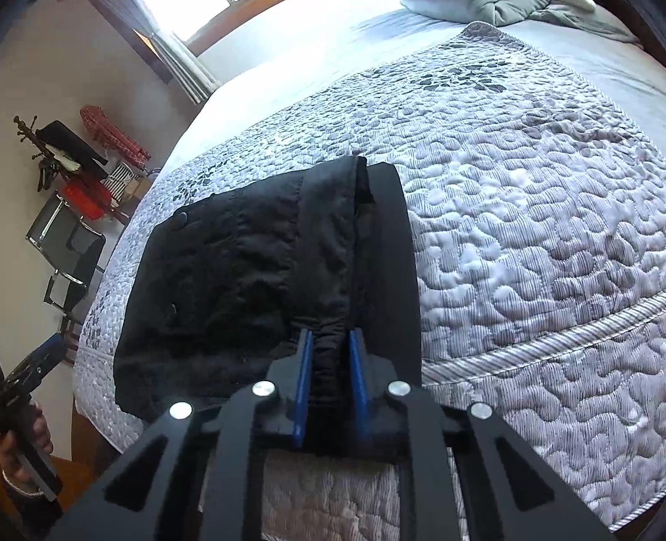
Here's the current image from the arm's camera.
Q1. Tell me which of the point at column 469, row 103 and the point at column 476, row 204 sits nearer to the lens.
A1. point at column 476, row 204

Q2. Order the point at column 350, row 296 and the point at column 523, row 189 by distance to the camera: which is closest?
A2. point at column 350, row 296

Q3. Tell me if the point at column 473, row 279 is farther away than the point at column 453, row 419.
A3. yep

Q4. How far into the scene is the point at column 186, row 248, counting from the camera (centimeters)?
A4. 20.0

